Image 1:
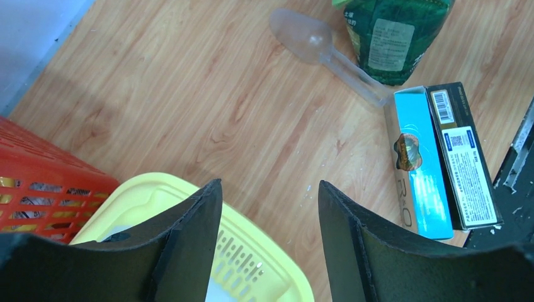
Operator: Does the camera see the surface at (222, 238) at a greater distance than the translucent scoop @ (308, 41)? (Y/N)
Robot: N
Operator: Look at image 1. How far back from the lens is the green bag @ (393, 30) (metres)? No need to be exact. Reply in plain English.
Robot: Somewhere near 0.32 metres.
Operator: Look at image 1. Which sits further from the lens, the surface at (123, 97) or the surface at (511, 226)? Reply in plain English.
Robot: I think the surface at (123, 97).
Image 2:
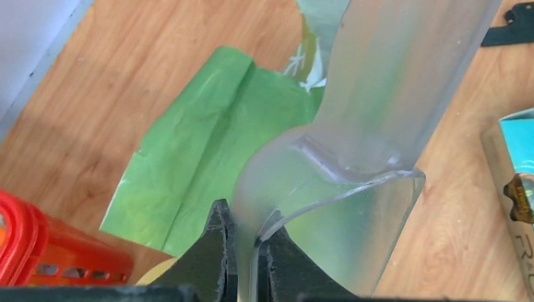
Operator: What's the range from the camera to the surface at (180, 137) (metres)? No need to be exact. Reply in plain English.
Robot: That's 0.22 metres.
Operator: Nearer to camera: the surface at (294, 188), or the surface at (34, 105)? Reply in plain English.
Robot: Looks like the surface at (294, 188).
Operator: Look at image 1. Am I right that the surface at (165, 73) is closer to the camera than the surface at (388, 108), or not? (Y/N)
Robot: N
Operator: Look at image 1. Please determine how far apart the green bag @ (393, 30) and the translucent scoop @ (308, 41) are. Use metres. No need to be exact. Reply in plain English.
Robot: Straight line: 0.13 metres.
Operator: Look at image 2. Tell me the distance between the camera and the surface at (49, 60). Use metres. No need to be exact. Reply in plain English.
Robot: Somewhere near 0.55 metres.
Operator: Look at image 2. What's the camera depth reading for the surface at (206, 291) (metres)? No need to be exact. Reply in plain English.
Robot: Depth: 0.07 metres.
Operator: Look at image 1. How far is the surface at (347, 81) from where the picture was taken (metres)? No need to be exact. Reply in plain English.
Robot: 0.41 metres.
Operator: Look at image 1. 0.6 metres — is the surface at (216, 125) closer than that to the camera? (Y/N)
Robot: Y
